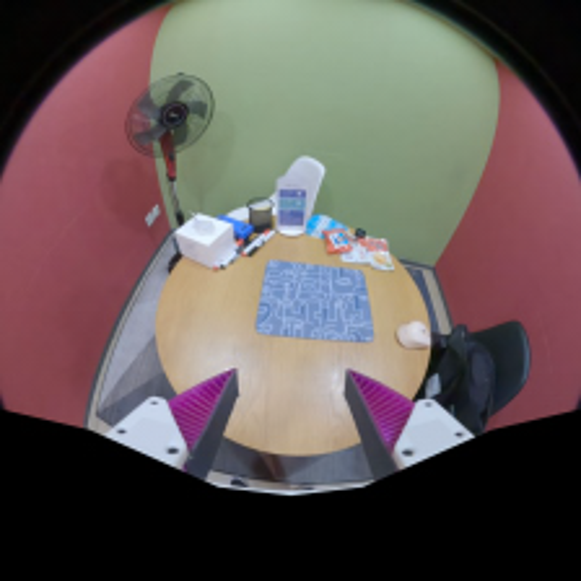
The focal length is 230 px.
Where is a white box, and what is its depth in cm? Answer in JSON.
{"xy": [211, 245], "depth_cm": 59.1}
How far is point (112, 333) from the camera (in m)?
1.125
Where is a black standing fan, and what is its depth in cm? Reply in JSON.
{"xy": [172, 115], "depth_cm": 63.7}
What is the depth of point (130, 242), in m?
1.255
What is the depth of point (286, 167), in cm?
132.1
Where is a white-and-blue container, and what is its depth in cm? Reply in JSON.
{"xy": [302, 193], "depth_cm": 67.0}
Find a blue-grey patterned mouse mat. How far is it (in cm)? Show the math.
Position in the image: (317, 302)
Edges: (261, 296), (370, 306)
Span in pixels = √((370 - 261)² + (306 - 296)²) = 109 px
Physical span ≈ 30.0 cm
Depth = focal length · physical span / span in pixels = 230 · 30.0 / 109 = 63.3 cm
